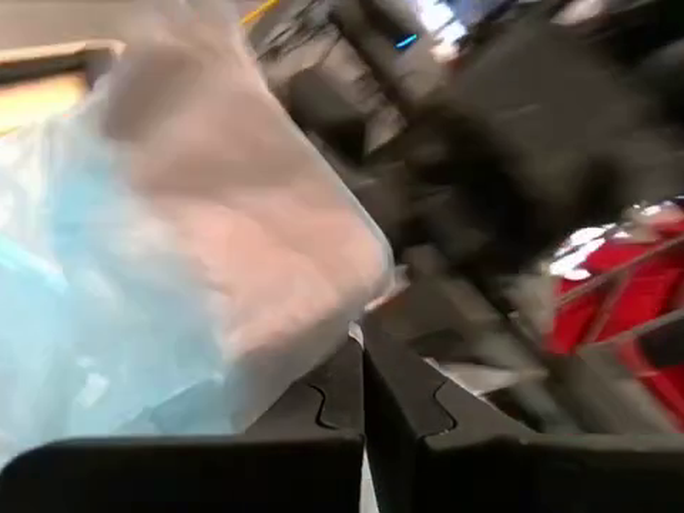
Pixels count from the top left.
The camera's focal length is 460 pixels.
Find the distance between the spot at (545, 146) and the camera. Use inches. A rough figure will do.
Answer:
5 in
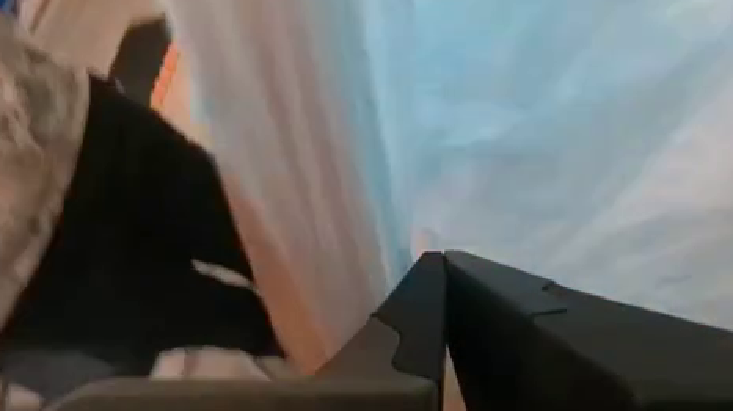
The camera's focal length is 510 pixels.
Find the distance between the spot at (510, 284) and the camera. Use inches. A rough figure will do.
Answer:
3 in
